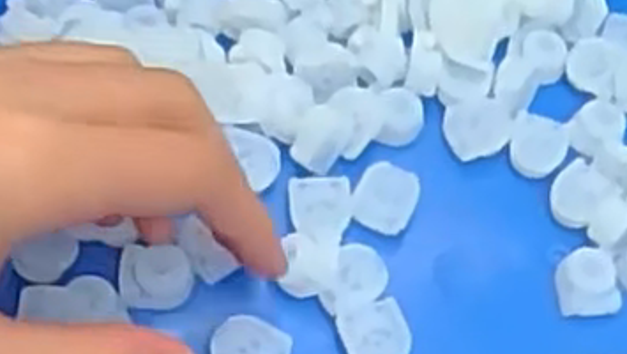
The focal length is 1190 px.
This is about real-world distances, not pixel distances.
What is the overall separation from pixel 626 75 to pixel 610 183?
0.140 ft

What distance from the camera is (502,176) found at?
0.34 metres

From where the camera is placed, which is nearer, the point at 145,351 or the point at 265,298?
the point at 145,351

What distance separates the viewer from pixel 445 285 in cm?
32.0

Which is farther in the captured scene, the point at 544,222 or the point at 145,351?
the point at 544,222

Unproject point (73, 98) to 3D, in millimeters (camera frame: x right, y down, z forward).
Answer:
(-49, -16, 248)

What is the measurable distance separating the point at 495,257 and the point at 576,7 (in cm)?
9.2

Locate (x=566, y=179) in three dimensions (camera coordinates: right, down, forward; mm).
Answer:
(72, 1, 337)

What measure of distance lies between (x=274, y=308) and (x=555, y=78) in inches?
4.64

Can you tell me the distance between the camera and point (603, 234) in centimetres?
32.8

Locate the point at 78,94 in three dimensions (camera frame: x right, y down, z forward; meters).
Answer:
(-0.049, -0.017, 0.250)

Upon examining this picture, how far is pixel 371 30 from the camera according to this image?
1.139 feet

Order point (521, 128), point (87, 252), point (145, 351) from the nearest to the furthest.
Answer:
1. point (145, 351)
2. point (87, 252)
3. point (521, 128)

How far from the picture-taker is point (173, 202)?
259mm

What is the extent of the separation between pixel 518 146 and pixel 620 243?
42 mm

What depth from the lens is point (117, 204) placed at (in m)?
0.25

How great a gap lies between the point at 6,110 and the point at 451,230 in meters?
0.14

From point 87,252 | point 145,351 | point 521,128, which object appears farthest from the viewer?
point 521,128

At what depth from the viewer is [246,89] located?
0.33 meters

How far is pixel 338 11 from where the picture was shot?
0.35 metres

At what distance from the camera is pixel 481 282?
1.061ft

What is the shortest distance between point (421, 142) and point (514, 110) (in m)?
0.03

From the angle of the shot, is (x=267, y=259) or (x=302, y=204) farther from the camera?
(x=302, y=204)
